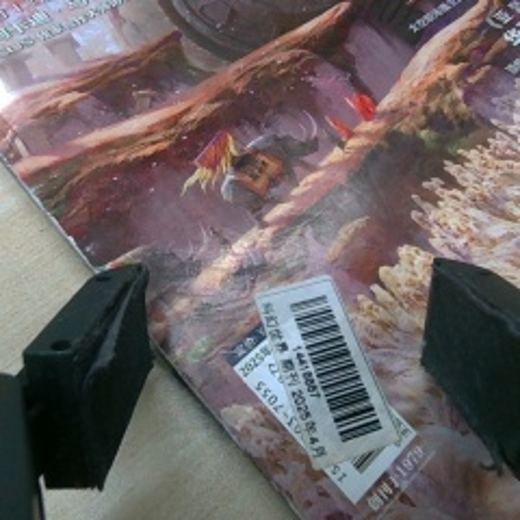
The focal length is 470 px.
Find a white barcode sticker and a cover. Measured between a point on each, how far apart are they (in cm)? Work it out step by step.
White barcode sticker: at (339, 406), depth ~ 10.3 cm
Cover: at (263, 146), depth ~ 13.5 cm
Gap in the image plane ~ 6.7 cm
Depth gap = 13.5 - 10.3 = 3.2 cm
Total distance = sqrt(gap in the image plane**2 + depth gap**2) = sqrt(6.7**2 + 3.2**2) = 7.4 cm
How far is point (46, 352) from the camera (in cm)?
6.2
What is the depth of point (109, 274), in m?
0.088
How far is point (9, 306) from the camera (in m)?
0.113
